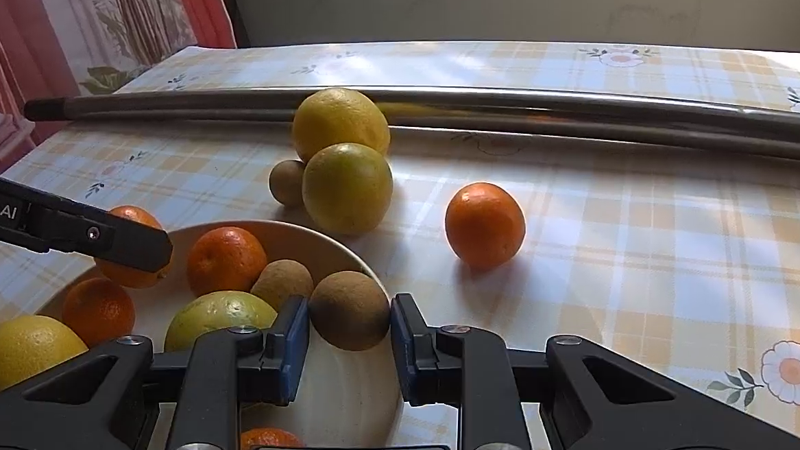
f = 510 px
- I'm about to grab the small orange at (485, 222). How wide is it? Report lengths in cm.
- Measured across, the small orange at (485, 222) comes to 3.8 cm.
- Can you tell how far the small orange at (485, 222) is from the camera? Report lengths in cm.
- From the lens, the small orange at (485, 222) is about 21.6 cm away.
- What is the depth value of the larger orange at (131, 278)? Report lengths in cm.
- As far as I can tell, the larger orange at (131, 278) is 20.7 cm from the camera.
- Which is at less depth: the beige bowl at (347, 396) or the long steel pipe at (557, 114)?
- Of the long steel pipe at (557, 114) and the beige bowl at (347, 396), the one nearer the lens is the beige bowl.
